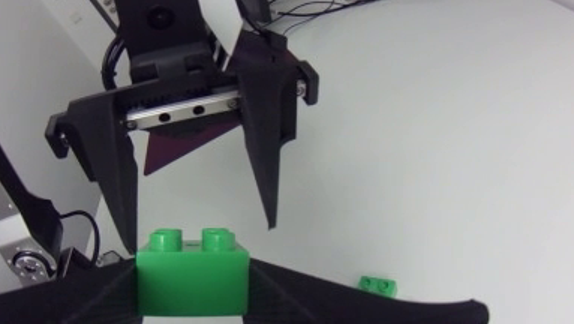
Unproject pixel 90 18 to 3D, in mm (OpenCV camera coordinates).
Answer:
(-1450, -1151, 2159)

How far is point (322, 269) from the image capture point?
1.038ft

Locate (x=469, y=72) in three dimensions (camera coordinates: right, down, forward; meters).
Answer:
(0.268, -0.124, 0.426)

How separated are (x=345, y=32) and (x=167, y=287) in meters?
0.677

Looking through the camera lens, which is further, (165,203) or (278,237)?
(165,203)

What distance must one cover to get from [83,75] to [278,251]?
2439mm

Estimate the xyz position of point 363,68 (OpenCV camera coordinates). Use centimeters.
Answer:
(13.1, -15.2, 54.1)

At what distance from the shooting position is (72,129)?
17.2 centimetres

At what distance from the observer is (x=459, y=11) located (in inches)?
21.88

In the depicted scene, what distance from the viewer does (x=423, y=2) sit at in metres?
0.636

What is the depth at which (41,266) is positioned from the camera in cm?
27.6

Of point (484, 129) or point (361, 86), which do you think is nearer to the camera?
point (484, 129)

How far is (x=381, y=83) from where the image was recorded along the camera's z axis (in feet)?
1.620

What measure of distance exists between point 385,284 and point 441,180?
13.4cm

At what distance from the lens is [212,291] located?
0.088 m

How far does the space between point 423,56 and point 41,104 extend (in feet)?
6.454

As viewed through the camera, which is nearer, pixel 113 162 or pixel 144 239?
pixel 113 162

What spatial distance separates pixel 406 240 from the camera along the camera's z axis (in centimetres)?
30.2

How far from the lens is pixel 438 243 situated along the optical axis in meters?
0.286

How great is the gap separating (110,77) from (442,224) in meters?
0.315

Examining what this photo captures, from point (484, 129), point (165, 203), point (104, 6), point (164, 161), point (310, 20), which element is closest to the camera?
point (484, 129)

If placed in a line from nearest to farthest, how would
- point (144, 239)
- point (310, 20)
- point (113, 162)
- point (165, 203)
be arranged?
point (113, 162)
point (144, 239)
point (165, 203)
point (310, 20)

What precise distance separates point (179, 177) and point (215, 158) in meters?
0.067
